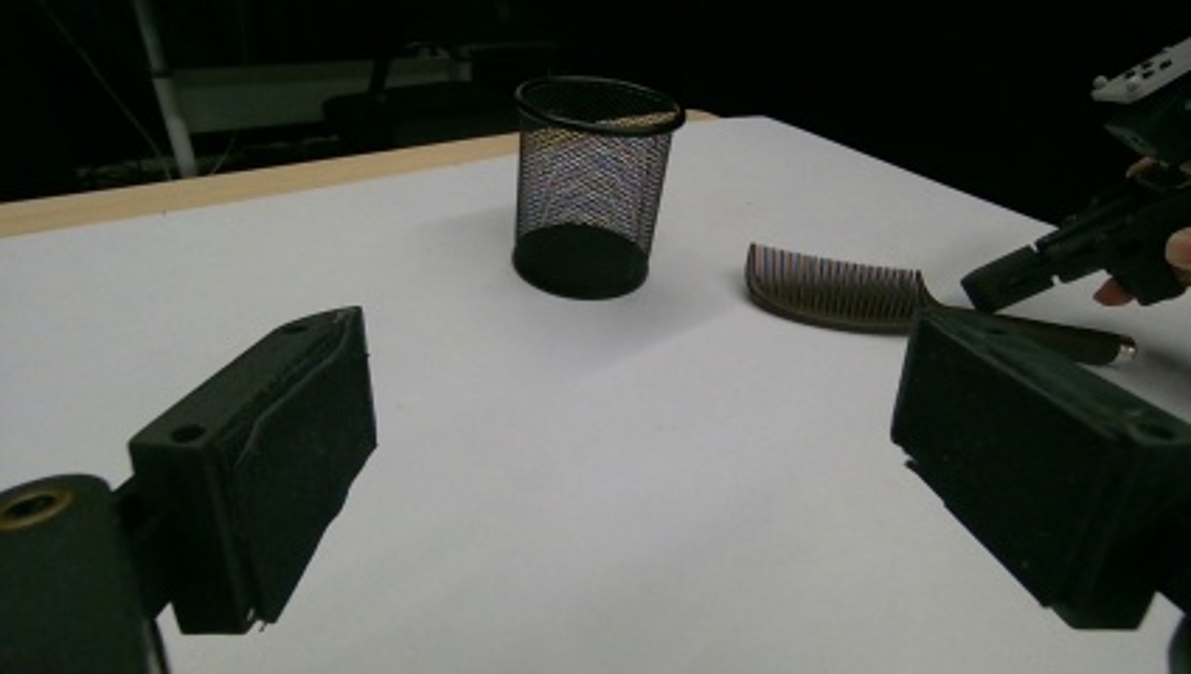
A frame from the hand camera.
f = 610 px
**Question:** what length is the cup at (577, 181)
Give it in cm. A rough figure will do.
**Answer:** 13 cm

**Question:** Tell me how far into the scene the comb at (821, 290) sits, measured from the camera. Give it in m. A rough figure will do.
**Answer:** 0.36 m

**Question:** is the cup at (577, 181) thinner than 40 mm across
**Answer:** no

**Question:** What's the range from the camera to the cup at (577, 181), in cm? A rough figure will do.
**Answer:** 30 cm

